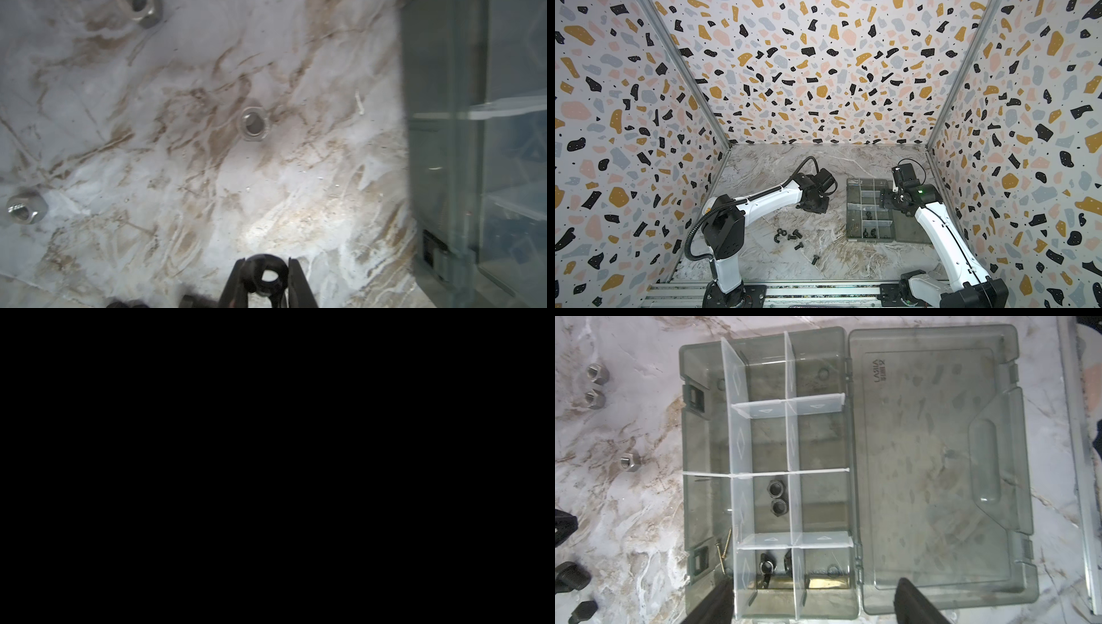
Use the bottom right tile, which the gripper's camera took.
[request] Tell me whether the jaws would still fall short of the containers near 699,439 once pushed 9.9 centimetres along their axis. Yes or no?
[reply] yes
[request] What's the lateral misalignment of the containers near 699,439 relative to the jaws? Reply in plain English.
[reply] The lateral shift required before the jaws line up with the containers near 699,439 is 14.7 centimetres to the left.
